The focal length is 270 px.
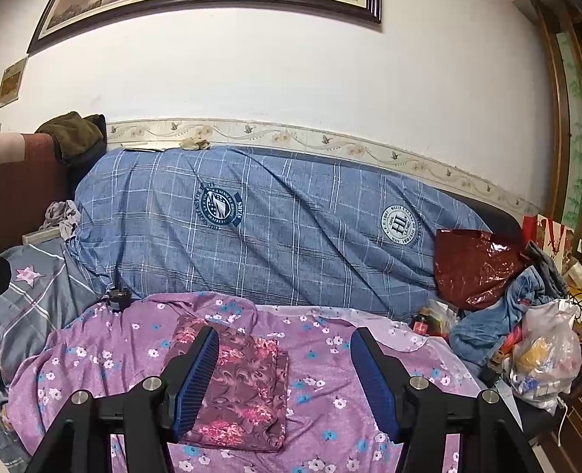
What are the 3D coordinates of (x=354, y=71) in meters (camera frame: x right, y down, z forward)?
(0.265, -0.686, 0.919)

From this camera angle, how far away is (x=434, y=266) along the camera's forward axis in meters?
0.77

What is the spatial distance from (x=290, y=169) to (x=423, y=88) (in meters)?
0.79

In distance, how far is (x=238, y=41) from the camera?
84.4 cm

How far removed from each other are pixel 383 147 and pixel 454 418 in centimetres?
108.8

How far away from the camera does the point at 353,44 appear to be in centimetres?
88.5

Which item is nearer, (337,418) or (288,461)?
(288,461)

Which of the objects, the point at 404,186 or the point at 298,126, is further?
the point at 298,126

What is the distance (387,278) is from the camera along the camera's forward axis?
0.75 meters

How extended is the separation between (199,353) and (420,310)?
0.82 meters

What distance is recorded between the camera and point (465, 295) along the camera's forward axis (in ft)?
2.16

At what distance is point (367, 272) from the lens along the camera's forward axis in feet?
2.42

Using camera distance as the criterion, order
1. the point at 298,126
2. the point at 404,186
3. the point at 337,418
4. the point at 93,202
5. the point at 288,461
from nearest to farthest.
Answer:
1. the point at 288,461
2. the point at 337,418
3. the point at 93,202
4. the point at 404,186
5. the point at 298,126

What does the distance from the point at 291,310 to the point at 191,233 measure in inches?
13.84

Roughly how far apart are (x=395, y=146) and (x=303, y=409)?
1016 millimetres

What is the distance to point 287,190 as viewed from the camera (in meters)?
0.75

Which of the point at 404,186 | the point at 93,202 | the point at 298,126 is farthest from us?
the point at 298,126

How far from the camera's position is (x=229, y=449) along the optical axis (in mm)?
291

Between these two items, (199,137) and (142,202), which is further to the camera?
(199,137)

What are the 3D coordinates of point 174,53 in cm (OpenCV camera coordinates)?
(-46.4, -77.3, 82.4)

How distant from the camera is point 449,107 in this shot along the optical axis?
3.217 feet

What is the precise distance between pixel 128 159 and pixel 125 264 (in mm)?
344

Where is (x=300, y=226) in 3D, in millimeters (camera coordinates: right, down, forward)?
(26, -27, 734)
